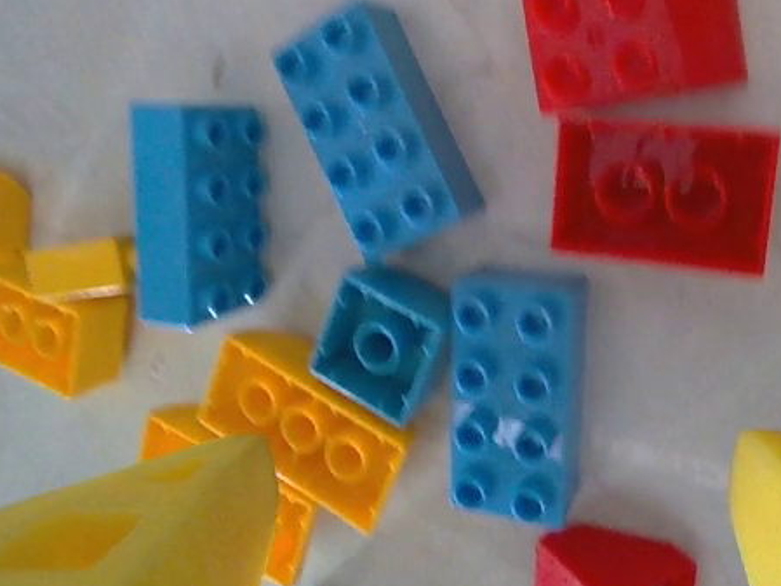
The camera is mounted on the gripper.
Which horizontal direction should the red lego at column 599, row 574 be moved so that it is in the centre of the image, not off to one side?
left
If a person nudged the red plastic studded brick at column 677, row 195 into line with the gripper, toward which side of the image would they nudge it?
left
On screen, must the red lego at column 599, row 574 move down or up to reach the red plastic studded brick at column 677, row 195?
up
